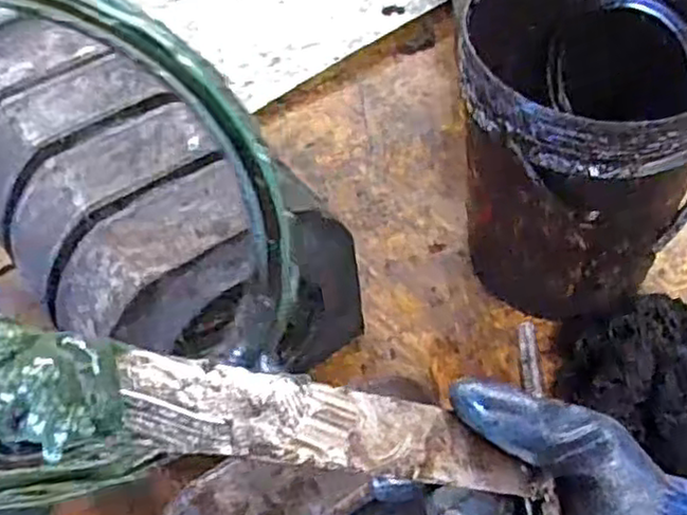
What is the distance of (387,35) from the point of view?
4.275 feet

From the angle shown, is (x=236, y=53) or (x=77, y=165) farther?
(x=236, y=53)

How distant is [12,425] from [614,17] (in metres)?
0.814

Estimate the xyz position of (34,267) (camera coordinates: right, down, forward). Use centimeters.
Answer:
(-29.2, 1.0, 78.1)

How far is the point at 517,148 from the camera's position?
0.718 metres

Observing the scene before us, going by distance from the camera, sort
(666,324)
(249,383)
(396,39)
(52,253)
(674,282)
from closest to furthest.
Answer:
(249,383) → (52,253) → (666,324) → (674,282) → (396,39)

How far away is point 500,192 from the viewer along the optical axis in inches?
32.59

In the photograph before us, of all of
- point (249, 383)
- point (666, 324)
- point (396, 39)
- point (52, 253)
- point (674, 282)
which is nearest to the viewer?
point (249, 383)

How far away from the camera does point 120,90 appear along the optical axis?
85.1 centimetres

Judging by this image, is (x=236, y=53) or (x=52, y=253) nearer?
(x=52, y=253)

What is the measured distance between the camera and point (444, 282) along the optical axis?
3.356 feet

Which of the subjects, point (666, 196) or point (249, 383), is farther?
point (666, 196)

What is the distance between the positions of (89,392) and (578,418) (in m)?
0.190

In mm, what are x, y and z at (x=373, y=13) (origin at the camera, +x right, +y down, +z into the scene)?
(60, -437, 1340)

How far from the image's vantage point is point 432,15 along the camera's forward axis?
131.4 centimetres

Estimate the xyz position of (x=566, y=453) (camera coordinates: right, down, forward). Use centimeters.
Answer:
(9.3, 8.2, 29.5)

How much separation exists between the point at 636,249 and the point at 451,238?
28.1 centimetres

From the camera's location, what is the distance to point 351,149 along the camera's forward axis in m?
1.172

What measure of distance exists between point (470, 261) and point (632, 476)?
743 mm

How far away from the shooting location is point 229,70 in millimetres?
1277

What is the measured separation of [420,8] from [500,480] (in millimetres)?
1149

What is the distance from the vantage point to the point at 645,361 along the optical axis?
841mm

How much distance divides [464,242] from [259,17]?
611 millimetres
